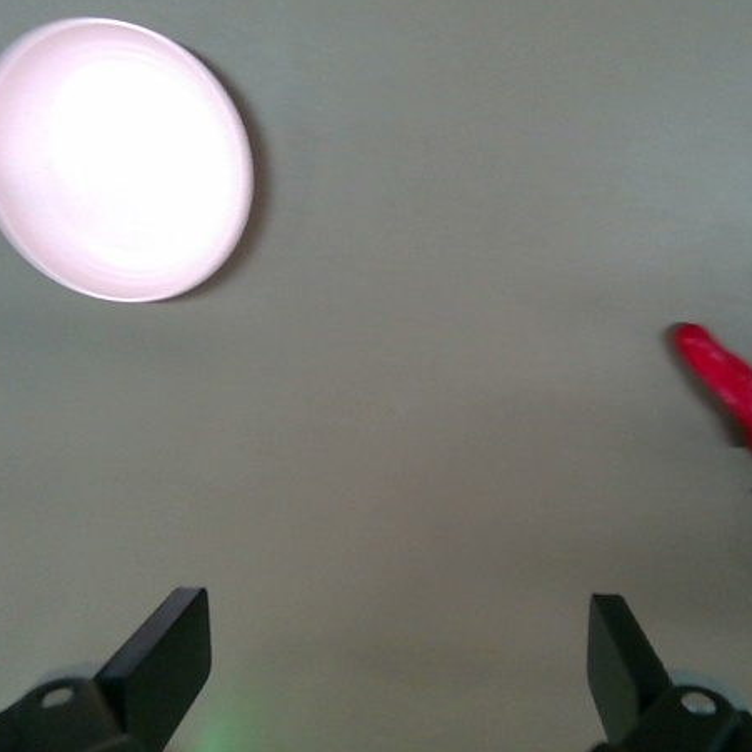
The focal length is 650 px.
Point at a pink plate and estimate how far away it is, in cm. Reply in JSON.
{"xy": [110, 149], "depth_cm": 48.3}
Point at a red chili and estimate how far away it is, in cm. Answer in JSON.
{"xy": [744, 391], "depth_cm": 50.8}
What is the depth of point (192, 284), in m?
0.49
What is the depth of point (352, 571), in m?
0.59
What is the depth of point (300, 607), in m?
0.60
